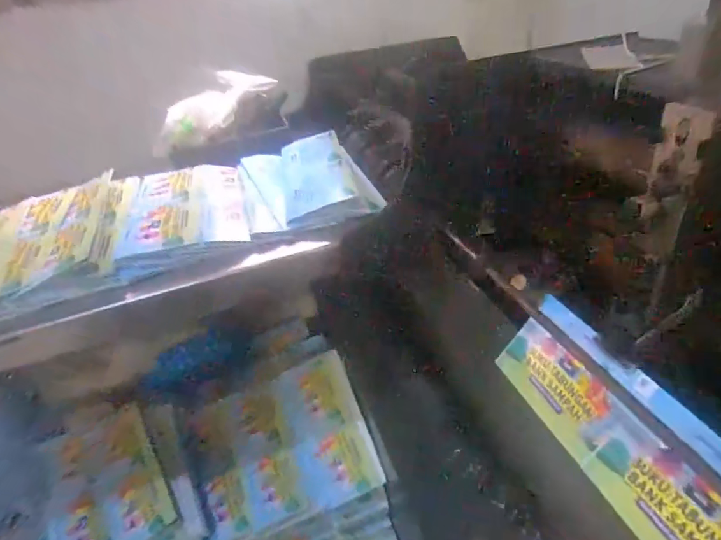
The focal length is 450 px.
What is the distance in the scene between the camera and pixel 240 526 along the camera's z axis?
87.6 cm

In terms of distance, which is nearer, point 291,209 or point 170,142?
point 291,209

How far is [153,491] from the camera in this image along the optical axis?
848 millimetres

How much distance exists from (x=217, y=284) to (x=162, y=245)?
0.39m

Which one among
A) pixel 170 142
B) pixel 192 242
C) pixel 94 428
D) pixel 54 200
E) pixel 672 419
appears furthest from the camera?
pixel 94 428

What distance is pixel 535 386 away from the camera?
0.51 meters

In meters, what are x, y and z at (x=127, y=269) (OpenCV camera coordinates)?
(-0.292, 0.000, 0.559)

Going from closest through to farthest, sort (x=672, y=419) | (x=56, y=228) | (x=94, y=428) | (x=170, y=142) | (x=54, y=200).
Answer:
1. (x=672, y=419)
2. (x=56, y=228)
3. (x=54, y=200)
4. (x=170, y=142)
5. (x=94, y=428)

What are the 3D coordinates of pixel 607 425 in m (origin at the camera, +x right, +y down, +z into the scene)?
(0.236, 0.149, 0.429)

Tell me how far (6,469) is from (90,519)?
426 millimetres

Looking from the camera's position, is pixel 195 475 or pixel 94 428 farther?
pixel 94 428

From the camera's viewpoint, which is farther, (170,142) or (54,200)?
(170,142)

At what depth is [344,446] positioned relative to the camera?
923 millimetres

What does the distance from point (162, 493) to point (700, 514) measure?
846mm

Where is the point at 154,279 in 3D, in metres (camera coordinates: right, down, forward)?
(-0.263, 0.012, 0.571)

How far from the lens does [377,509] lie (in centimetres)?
97.8

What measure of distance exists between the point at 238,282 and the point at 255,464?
0.40 m

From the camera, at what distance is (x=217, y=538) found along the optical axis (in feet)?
2.86

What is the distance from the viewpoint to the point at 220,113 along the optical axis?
89.3 centimetres

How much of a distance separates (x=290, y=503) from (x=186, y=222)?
1.953 ft

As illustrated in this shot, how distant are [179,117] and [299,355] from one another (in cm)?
58.0

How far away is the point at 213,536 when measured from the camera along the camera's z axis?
869 mm

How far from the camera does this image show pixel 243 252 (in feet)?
1.99
